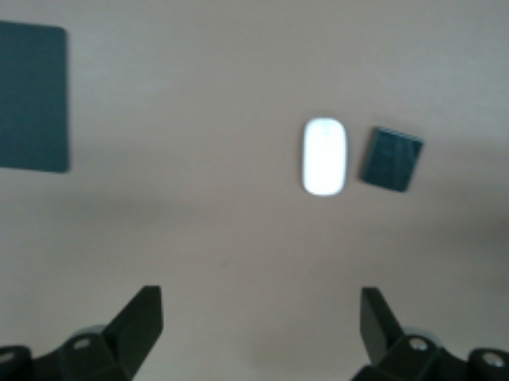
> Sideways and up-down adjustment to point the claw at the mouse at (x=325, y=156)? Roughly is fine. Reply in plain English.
To point right at the mouse at (x=325, y=156), I need to shift 0.07 meters right and 0.06 meters up.
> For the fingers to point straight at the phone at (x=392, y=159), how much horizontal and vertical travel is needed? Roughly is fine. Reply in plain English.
In the wrist camera view, aligning the jaws with the phone at (x=392, y=159) takes a move of 0.17 meters right and 0.06 meters up.
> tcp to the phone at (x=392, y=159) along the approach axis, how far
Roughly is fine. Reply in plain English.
The along-axis distance from the fingertips to the phone at (x=392, y=159) works out to 0.34 meters.
